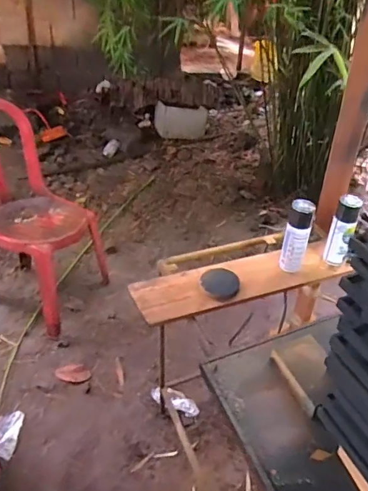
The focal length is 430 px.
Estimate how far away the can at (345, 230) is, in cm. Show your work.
Edge pixels: (352, 194), (332, 265)
Physical span ≈ 20.8 cm
Span in the image = sqrt((352 - 332)^2 + (265 - 194)^2) = 74 px
Distance from the camera = focal length * physical span / span in the image = 430 * 20.8 / 74 = 120.9 cm
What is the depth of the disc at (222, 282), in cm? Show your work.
Edge pixels: (200, 283), (240, 283)
Physical span ≈ 10.7 cm
Span in the image = 240 - 200 = 40 px
Distance from the camera = focal length * physical span / span in the image = 430 * 10.7 / 40 = 115.0 cm
